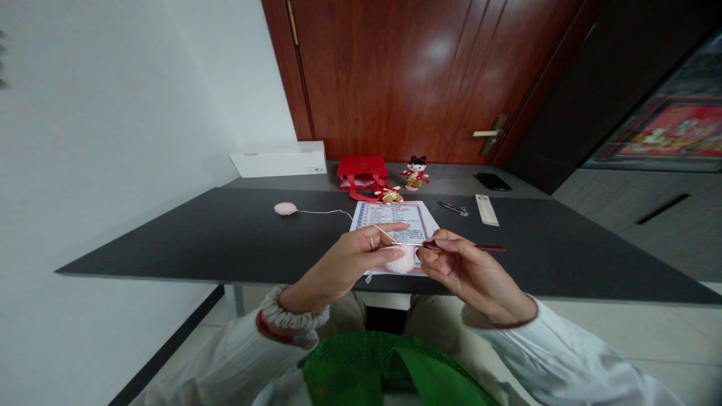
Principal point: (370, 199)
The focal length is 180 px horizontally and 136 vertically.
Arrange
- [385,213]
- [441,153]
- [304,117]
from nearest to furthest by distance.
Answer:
1. [385,213]
2. [304,117]
3. [441,153]

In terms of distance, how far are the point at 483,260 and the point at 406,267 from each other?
79 millimetres

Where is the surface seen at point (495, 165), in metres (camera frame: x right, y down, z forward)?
(0.659, -0.239, 0.942)

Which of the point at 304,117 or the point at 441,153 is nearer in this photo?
the point at 304,117

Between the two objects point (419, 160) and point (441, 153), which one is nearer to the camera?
point (419, 160)

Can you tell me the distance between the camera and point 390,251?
188 mm

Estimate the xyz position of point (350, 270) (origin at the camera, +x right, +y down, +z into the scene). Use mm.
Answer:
(-19, 90, 170)

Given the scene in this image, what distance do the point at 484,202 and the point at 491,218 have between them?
0.110 meters

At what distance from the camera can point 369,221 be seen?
0.483 meters

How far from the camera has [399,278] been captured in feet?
1.048

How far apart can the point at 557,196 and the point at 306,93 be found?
1143 millimetres

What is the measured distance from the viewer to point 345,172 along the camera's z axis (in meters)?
0.637

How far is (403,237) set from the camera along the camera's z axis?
43.2 centimetres

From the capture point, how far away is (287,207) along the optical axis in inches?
19.29

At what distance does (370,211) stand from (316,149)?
0.471 metres

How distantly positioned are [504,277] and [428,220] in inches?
12.71

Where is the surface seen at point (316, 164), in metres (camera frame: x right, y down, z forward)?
(-0.227, -0.195, 0.754)

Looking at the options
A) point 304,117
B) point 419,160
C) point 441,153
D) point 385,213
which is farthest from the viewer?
point 441,153

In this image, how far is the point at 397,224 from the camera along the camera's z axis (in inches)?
8.58

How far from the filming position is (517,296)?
0.170 metres

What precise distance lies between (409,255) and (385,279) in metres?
0.165

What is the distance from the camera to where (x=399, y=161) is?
0.987m
